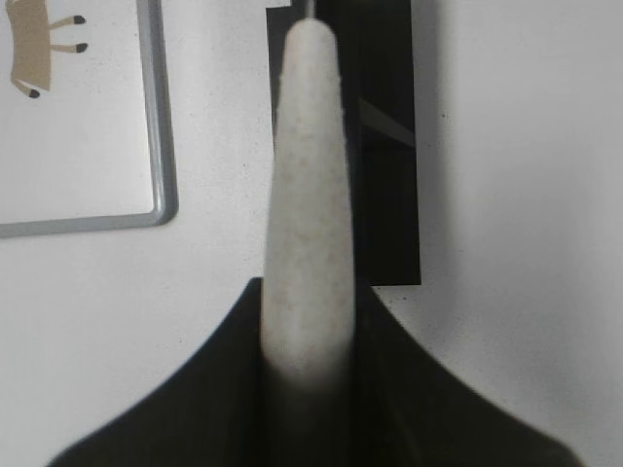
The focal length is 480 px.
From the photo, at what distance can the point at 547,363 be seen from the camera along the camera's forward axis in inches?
10.38

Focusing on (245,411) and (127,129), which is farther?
(127,129)

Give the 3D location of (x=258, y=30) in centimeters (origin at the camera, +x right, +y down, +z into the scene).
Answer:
(-3.1, -10.4, 26.9)

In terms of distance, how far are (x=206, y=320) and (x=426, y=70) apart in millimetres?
189

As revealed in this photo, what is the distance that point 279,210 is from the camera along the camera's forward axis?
3.61 inches

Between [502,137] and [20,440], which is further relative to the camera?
[20,440]

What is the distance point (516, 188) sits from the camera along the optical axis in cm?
26.0

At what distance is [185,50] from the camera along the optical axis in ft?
0.90

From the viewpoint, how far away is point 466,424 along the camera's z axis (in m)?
0.06

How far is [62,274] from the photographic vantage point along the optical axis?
28.9 centimetres

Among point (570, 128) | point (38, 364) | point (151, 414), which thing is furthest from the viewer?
point (38, 364)

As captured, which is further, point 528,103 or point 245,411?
point 528,103

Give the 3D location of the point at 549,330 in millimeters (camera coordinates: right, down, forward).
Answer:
(129, 63, 263)

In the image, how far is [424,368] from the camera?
0.08 m

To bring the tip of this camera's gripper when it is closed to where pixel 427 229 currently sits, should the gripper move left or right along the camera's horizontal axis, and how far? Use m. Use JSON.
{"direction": "right", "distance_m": 0.065}

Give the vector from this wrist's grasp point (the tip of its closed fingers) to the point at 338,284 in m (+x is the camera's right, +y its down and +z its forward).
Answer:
(0.006, -0.013, -0.034)

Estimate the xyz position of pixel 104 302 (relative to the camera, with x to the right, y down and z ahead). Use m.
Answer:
(-0.125, 0.052, 0.287)

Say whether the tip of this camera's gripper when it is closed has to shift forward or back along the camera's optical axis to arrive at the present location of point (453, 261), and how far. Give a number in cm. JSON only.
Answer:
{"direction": "forward", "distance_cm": 14.5}

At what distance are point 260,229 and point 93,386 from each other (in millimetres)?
141

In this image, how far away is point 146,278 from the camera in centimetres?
28.4

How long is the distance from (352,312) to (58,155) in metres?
0.25

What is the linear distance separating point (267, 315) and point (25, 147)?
258 millimetres

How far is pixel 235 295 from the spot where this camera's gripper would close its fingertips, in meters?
0.17

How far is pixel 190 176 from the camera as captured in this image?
0.28m

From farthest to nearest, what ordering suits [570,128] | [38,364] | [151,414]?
[38,364], [570,128], [151,414]

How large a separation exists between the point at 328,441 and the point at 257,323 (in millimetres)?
25

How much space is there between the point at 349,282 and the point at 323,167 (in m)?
0.02
